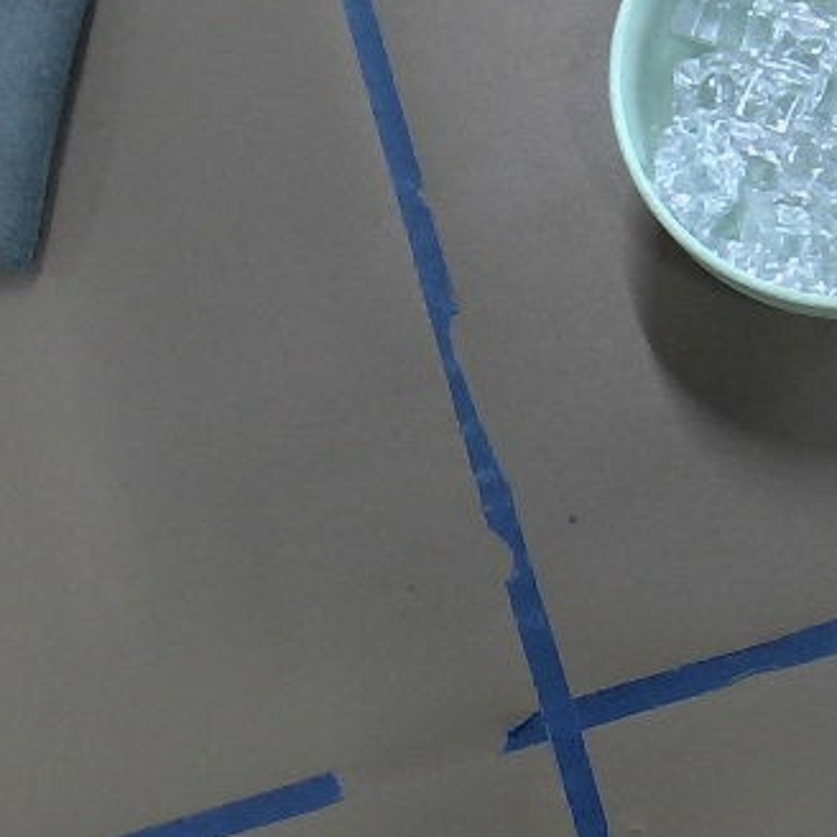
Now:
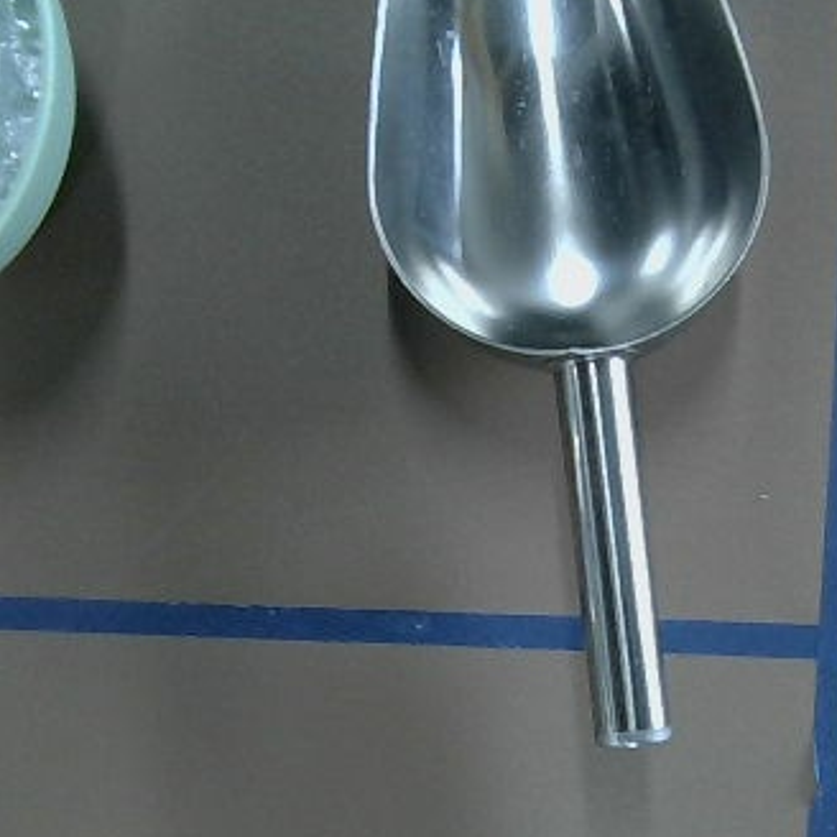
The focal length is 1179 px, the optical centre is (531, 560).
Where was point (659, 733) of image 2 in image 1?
out of view
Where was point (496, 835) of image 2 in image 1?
out of view
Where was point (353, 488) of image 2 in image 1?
out of view
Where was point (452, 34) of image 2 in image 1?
out of view
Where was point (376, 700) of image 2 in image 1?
out of view
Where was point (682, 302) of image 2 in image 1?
out of view
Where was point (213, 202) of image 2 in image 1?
out of view
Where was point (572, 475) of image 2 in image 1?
out of view
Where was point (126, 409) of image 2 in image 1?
out of view
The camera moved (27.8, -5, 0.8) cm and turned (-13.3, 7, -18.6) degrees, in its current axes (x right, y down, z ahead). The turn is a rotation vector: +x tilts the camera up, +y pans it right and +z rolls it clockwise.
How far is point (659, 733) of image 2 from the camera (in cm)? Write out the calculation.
Same point in image 1: out of view, so can't triangulate
Depth: about 27.9 cm
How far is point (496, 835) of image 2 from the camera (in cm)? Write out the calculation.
Same point in image 1: out of view, so can't triangulate
Depth: about 34.1 cm
